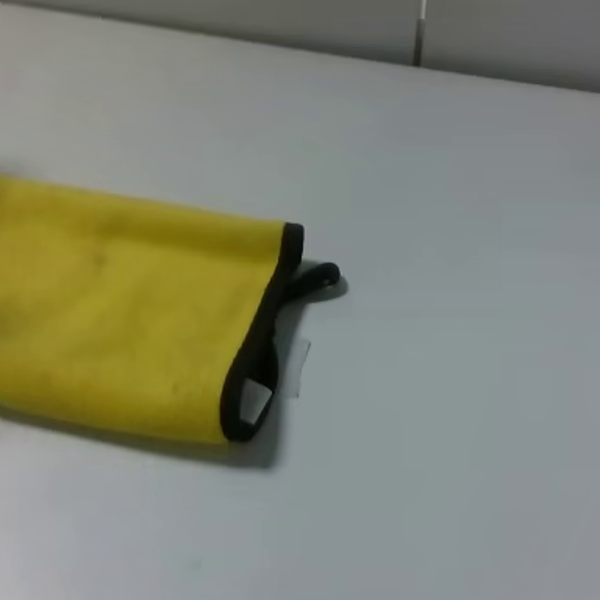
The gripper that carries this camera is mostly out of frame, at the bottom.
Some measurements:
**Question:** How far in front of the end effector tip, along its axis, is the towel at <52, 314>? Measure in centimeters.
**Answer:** 37.9 cm

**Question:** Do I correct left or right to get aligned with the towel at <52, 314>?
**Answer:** Left

